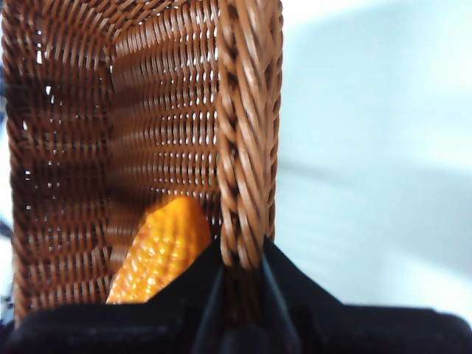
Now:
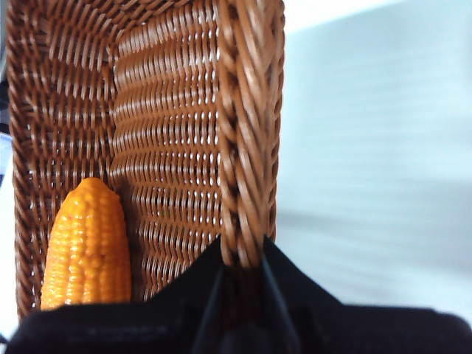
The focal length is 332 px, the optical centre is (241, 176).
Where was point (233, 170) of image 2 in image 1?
moved
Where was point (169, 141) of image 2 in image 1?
moved
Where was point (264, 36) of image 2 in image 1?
moved
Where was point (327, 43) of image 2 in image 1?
out of view
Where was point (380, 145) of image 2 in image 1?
out of view
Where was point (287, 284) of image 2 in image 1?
on the gripper
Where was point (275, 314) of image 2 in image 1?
on the gripper
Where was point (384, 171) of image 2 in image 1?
out of view
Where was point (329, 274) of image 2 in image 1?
[439, 222]
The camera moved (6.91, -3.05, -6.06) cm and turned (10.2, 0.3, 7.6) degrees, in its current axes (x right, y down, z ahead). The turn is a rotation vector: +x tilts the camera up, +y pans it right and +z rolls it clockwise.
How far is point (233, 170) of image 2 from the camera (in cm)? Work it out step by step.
In image 1: it moved, so can't triangulate
Depth: about 10.7 cm
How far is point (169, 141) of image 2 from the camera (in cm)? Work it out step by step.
In image 1: it moved, so can't triangulate
Depth: about 20.5 cm
